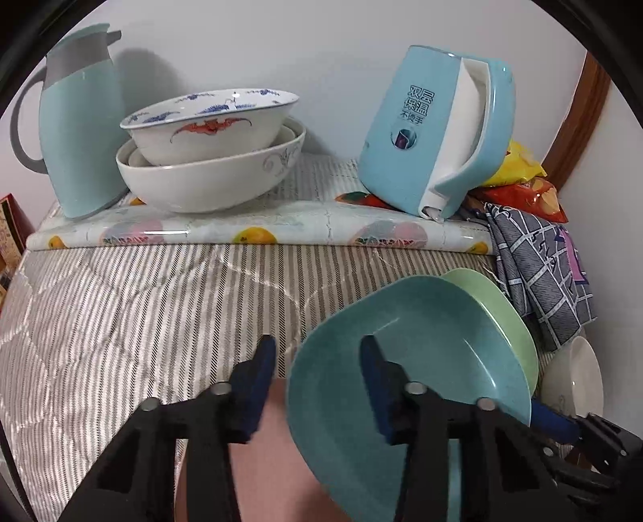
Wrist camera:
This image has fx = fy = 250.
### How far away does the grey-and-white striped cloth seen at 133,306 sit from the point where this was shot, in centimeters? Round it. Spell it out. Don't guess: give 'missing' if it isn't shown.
Sixteen centimetres.

